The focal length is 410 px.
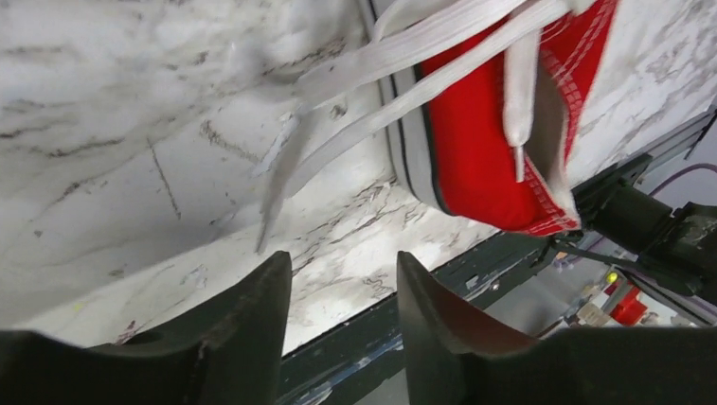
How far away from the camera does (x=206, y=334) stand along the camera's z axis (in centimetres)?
7.5

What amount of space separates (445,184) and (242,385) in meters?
0.113

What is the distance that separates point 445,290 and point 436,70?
2.64 inches

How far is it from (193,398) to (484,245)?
29.7cm

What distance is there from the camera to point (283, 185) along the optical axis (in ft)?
0.527

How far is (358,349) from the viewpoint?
0.968ft

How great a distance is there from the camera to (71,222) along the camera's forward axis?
118 millimetres

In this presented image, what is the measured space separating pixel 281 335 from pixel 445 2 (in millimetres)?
109

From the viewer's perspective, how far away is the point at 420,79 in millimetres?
133

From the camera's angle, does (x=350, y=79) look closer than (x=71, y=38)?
No

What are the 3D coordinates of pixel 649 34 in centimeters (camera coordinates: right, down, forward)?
(21.5, -12.4, 29.9)

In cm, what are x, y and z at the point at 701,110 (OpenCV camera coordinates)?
(47.2, -12.7, 55.5)

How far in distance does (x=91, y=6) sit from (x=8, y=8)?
15 millimetres

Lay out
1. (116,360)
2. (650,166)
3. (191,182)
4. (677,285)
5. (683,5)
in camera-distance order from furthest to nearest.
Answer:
(650,166) → (677,285) → (683,5) → (191,182) → (116,360)

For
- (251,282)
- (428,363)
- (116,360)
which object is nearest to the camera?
(116,360)

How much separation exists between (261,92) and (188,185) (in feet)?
0.128

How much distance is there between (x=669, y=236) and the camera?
401mm

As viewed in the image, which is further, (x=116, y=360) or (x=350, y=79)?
(x=350, y=79)

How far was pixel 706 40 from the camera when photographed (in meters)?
0.392

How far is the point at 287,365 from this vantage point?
0.245 meters

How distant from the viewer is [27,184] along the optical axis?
0.106 m

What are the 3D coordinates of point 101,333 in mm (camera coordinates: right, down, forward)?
(-92, 47, 146)
